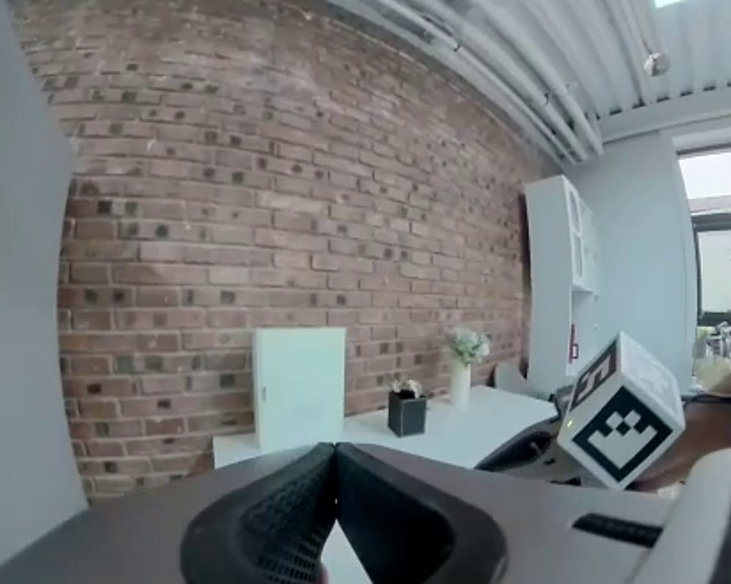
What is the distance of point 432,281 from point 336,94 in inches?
32.76

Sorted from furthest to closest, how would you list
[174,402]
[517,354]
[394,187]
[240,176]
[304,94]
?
[517,354]
[394,187]
[304,94]
[240,176]
[174,402]

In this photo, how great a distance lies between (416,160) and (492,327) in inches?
36.86

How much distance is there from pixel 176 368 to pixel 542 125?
266.6 cm

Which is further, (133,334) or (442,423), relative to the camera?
(442,423)

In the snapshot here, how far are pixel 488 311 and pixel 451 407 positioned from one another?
2.022ft

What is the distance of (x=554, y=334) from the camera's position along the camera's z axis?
1.442m

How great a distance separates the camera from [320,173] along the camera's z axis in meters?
0.858

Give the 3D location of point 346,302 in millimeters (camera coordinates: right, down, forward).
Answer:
(-62, 35, 898)

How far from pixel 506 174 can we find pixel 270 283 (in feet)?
5.345

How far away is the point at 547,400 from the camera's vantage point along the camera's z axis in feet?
4.672

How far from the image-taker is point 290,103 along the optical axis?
0.800 metres

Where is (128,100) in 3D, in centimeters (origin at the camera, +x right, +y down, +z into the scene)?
(-64.9, -58.1, 50.8)

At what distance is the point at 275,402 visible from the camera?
2.018 feet

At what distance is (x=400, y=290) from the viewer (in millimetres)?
1036

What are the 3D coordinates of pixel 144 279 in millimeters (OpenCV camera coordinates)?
(-562, -43, 552)

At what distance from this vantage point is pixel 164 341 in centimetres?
57.2

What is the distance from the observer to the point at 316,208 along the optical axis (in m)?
0.846

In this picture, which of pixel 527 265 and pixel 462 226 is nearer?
pixel 462 226

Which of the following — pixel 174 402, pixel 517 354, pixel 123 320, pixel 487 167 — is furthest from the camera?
pixel 517 354

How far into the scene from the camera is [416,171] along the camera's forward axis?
3.665 ft

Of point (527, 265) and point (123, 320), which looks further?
point (527, 265)

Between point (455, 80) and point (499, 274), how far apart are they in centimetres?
116.5
